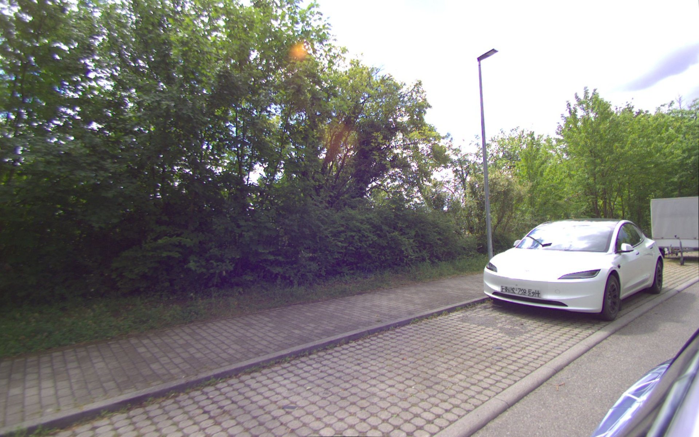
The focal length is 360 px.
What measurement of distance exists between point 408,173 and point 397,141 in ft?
4.75

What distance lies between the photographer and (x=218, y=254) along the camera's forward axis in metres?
6.27

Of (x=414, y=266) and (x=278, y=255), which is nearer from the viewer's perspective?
(x=278, y=255)

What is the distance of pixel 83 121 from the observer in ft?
19.7

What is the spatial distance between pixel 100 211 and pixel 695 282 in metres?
11.6

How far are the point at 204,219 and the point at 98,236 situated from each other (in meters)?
1.83

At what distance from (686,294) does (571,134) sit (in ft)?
47.7

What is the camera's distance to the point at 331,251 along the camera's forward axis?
7.84m

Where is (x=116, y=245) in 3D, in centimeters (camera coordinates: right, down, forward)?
(-445, 59, 704)

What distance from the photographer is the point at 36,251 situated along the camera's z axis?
19.7ft

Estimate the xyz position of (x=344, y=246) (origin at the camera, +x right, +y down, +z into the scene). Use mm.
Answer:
(-6, 689, 7995)

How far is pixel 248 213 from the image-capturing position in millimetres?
6773

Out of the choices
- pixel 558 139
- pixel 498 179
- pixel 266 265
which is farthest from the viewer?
pixel 558 139

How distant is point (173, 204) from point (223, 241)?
1212 millimetres

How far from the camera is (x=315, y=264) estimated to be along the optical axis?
7.93 metres

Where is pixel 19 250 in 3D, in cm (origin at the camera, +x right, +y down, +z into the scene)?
(-541, 57, 600)

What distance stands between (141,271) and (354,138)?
6666 millimetres

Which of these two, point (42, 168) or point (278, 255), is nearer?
point (42, 168)

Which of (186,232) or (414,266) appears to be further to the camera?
(414,266)

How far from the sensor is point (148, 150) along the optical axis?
6.25m

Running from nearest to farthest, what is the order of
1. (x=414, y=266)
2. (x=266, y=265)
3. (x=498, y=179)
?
1. (x=266, y=265)
2. (x=414, y=266)
3. (x=498, y=179)

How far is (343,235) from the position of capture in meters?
7.79

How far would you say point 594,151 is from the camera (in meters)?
19.0
